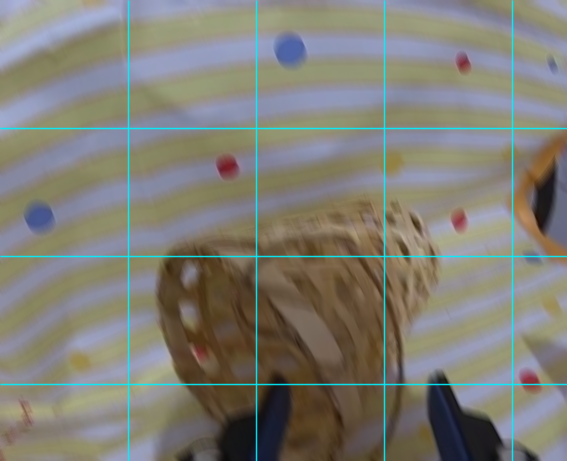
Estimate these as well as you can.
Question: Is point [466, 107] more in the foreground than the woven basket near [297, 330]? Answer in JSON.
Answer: {"answer": false}

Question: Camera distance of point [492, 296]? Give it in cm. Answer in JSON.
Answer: {"answer_cm": 20.2}

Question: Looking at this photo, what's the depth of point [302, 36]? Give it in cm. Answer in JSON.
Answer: {"answer_cm": 14.4}

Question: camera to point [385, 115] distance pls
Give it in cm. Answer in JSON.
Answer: {"answer_cm": 17.5}

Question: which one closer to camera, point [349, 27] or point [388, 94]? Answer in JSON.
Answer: {"answer": "point [349, 27]"}

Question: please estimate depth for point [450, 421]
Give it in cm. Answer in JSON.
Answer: {"answer_cm": 8.0}

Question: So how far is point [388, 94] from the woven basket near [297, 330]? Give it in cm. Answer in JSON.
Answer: {"answer_cm": 13.6}

